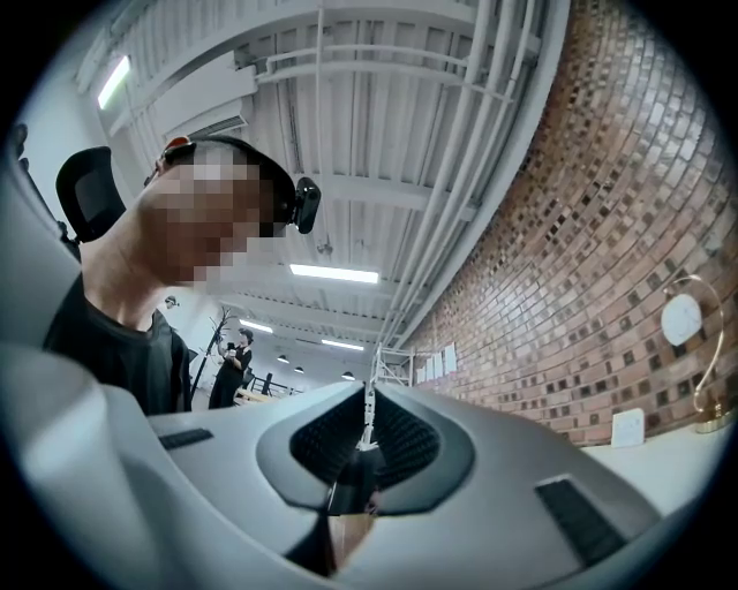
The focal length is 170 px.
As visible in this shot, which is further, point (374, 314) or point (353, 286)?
point (374, 314)

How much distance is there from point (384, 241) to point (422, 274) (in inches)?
26.04

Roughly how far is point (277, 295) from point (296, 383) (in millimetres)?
2221

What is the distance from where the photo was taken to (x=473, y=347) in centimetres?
126.8

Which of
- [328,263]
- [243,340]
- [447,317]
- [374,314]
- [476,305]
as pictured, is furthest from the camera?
[374,314]

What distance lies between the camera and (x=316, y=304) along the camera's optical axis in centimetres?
379.1

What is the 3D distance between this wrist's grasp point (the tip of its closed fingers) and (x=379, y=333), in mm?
3699

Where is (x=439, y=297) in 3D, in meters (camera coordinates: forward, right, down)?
(2.136, 0.897, 0.041)

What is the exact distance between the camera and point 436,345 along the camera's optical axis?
6.483ft

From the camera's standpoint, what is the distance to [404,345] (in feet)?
11.40

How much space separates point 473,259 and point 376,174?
4.154ft

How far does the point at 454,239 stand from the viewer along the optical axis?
193.2 cm

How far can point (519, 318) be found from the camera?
0.85 m

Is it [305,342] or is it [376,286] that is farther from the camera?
[305,342]

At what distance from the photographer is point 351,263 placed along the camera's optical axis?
264.1cm

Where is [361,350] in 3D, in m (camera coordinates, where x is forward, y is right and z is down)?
(4.299, -0.211, 1.432)

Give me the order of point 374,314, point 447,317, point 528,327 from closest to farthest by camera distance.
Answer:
point 528,327 < point 447,317 < point 374,314

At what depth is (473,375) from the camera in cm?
118.3

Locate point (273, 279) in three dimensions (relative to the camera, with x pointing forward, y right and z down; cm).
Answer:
(307.0, -183.0, -29.2)

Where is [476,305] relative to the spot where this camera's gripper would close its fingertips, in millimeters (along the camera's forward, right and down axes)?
(1215, 902, 41)

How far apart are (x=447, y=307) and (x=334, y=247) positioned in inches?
66.69

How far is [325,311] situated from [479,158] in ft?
12.25

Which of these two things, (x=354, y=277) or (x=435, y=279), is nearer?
(x=354, y=277)

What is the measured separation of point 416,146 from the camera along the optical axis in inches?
50.52

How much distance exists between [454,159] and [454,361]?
187.4cm

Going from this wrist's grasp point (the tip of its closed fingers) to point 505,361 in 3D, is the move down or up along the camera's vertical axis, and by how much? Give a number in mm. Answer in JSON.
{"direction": "down", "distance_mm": 367}

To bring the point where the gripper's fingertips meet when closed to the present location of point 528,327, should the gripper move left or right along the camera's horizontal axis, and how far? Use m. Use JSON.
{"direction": "right", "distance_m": 0.901}
